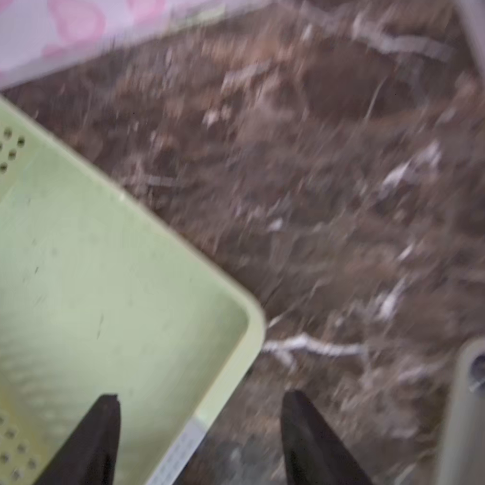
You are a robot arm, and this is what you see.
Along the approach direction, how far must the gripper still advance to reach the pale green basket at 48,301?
0.176 m
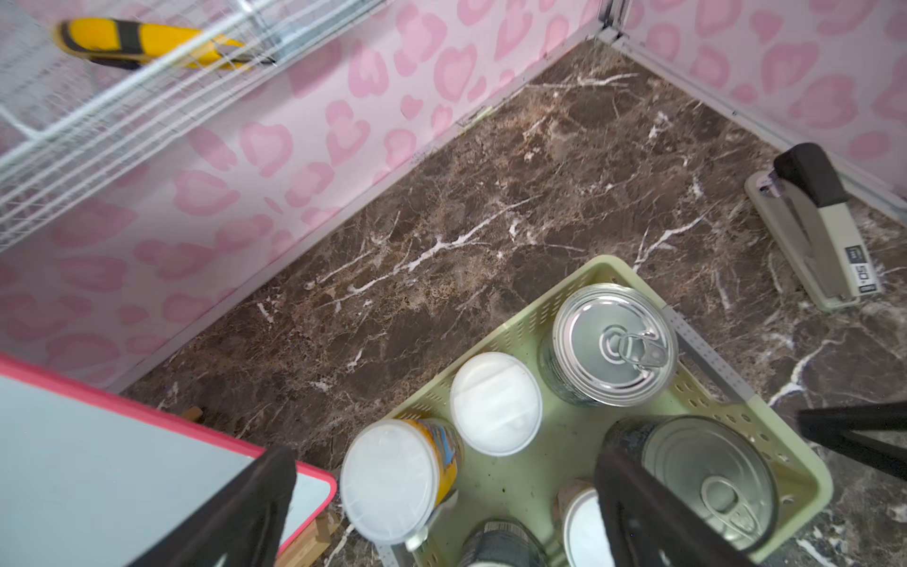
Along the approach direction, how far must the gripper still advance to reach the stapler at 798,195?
0.253 m
